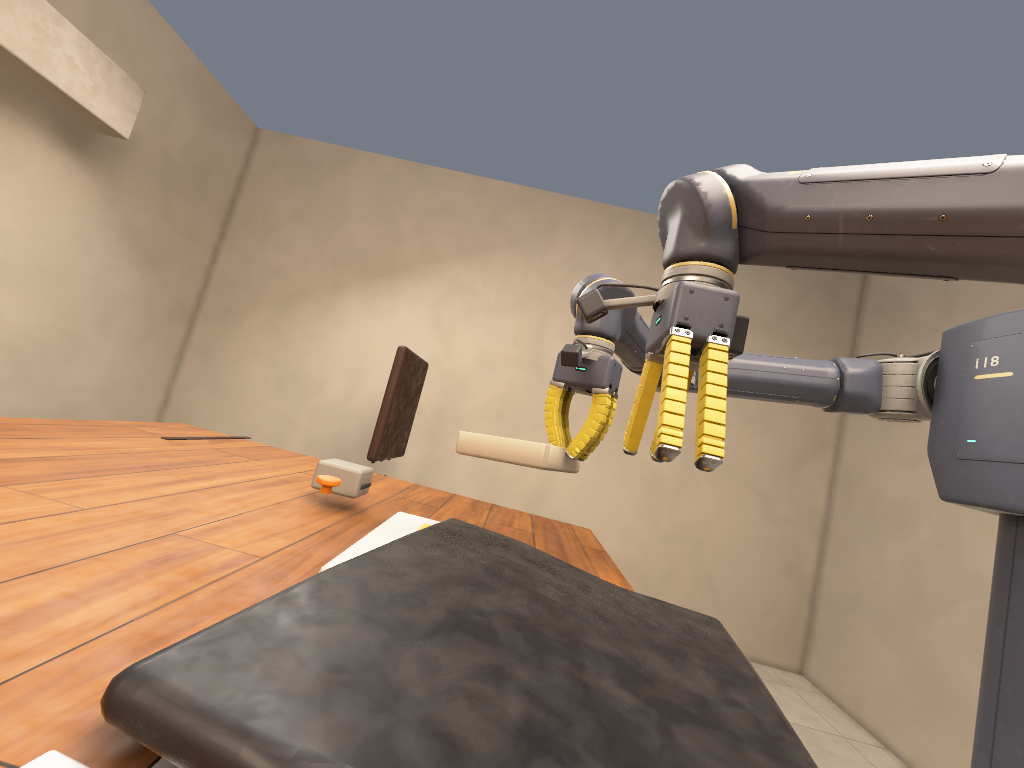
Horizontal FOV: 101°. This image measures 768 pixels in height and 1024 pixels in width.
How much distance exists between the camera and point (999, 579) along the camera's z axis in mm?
614

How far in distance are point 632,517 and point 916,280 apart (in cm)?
214.7

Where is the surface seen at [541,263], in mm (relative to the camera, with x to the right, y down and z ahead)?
(203, -831, 2896)

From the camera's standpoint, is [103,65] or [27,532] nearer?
[27,532]

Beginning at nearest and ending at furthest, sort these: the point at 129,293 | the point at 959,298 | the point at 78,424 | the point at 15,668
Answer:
1. the point at 15,668
2. the point at 78,424
3. the point at 959,298
4. the point at 129,293

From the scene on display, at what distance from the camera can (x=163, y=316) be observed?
2686mm

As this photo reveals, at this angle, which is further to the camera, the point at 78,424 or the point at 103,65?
the point at 103,65

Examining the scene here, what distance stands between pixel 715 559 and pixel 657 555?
0.361 meters

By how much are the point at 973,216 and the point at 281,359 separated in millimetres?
3195

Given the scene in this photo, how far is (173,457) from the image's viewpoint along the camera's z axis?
0.965m

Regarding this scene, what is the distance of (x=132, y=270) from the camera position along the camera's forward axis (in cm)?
242.2

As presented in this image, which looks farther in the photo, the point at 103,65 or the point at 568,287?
the point at 568,287

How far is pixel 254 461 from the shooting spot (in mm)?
1131

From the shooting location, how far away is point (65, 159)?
1987 mm

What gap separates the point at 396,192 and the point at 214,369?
175.1 centimetres

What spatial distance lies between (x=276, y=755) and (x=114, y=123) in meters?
2.611

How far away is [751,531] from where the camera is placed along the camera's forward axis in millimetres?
2654

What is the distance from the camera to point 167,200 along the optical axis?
2527 mm

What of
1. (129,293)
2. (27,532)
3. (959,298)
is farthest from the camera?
(129,293)

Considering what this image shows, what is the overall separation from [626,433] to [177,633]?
46.0 centimetres

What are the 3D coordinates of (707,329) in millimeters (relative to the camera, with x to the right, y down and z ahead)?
(162, -45, 349)

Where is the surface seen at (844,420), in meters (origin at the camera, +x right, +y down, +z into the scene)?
(2.144, 0.235, 2.708)

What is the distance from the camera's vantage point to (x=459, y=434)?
643mm
